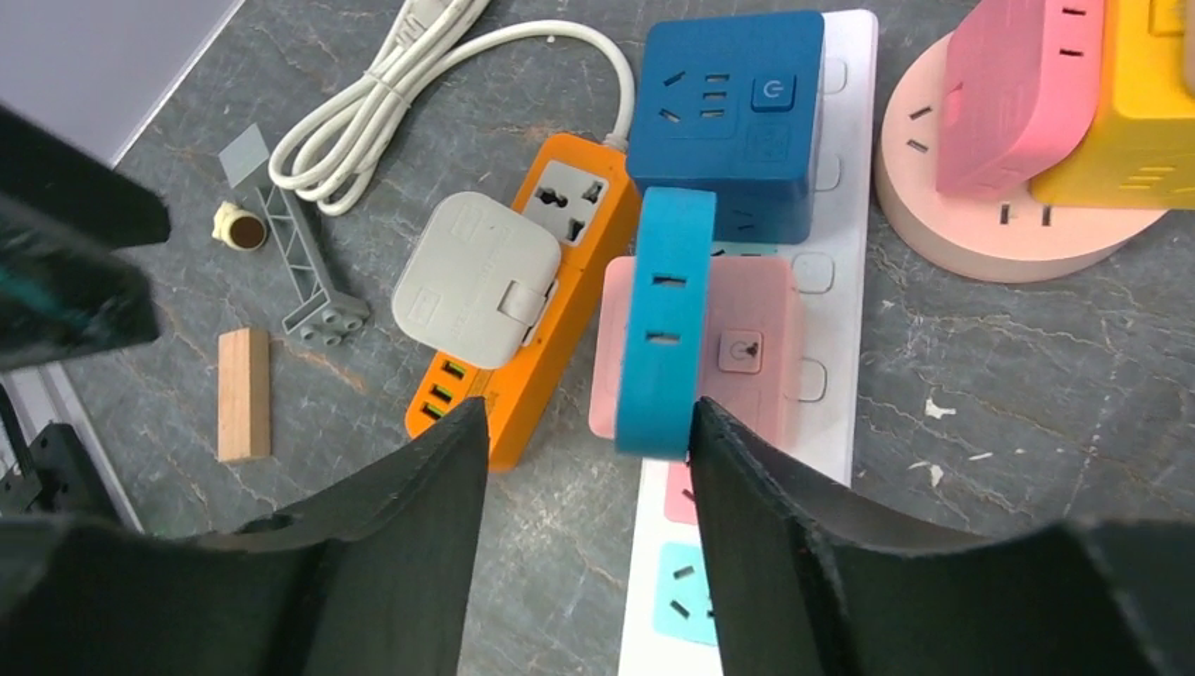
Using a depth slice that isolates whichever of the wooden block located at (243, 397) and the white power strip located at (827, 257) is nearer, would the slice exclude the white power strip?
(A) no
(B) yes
(A)
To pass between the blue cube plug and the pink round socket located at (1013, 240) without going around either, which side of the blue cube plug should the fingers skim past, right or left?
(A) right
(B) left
(A)
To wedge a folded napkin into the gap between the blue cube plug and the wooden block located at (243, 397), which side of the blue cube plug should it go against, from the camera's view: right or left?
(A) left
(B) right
(A)
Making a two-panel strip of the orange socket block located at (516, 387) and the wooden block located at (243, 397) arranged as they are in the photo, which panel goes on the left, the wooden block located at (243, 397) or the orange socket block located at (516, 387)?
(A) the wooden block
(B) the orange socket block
(A)
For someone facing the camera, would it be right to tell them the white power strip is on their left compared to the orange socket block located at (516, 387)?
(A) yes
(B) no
(A)
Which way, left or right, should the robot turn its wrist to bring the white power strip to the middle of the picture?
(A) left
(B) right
(B)
